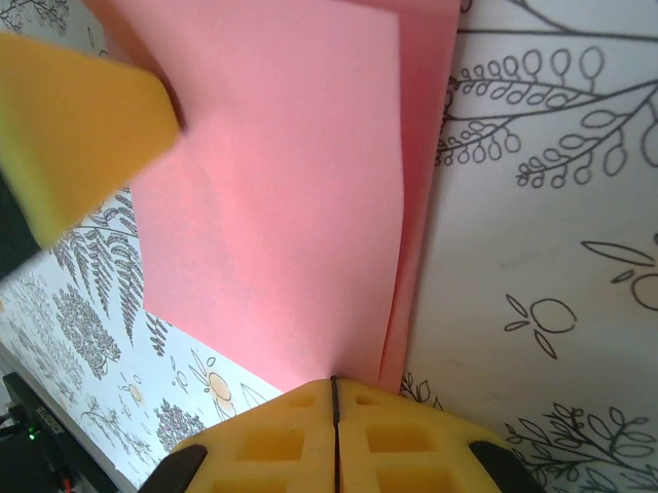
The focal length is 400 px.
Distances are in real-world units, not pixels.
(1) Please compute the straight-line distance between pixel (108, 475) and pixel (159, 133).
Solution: Roughly 305mm.
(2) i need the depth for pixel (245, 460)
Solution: Roughly 64mm.
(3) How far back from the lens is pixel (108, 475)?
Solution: Roughly 287mm.
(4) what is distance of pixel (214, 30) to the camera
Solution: Roughly 83mm.
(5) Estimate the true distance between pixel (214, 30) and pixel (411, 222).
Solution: Roughly 58mm.
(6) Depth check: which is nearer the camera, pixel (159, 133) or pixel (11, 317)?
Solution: Pixel (159, 133).
